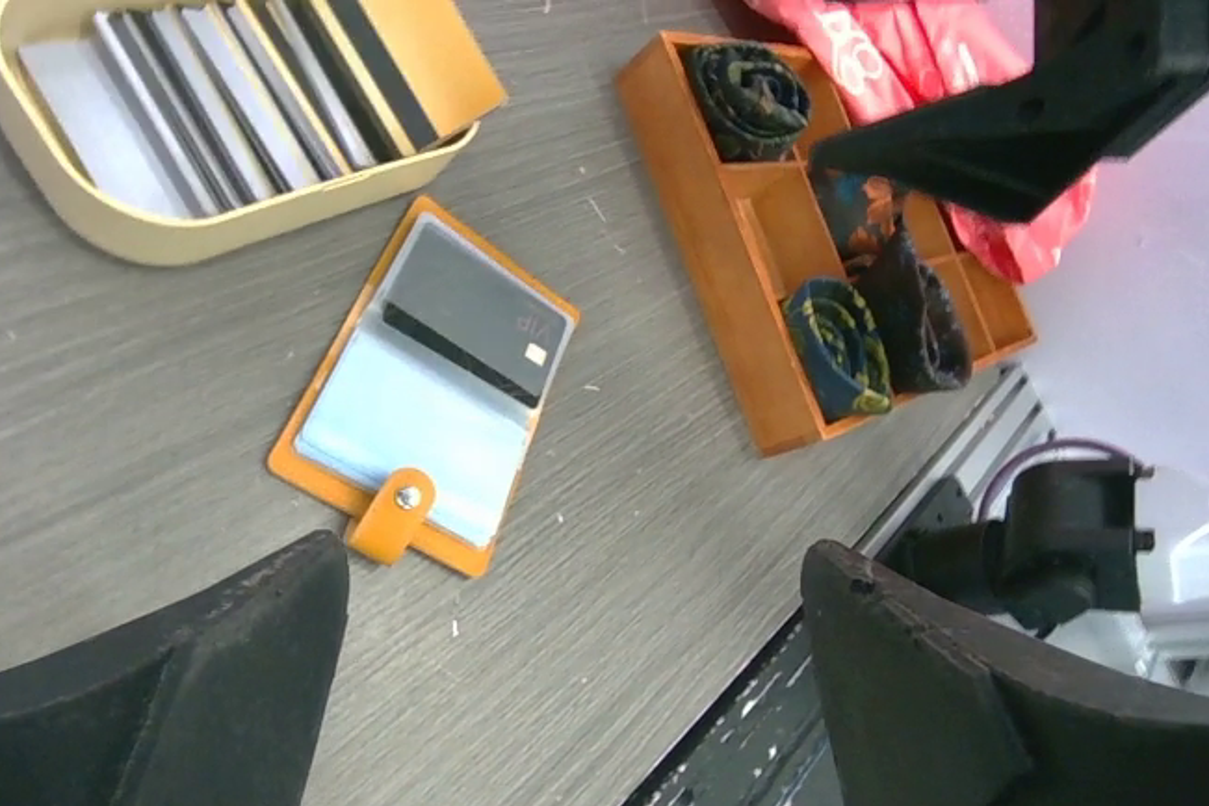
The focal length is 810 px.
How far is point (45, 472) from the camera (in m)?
0.273
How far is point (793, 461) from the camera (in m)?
0.517
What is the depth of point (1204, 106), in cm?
58.3
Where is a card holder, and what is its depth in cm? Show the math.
Pixel: (402, 446)
Edge pixels: (334, 342), (527, 450)
Size in the image = sqrt((527 - 334)^2 + (450 - 342)^2) = 221 px
Actual size ≈ 9.9 cm
Depth = focal length * actual size / size in the image = 810 * 9.9 / 221 = 36.3 cm
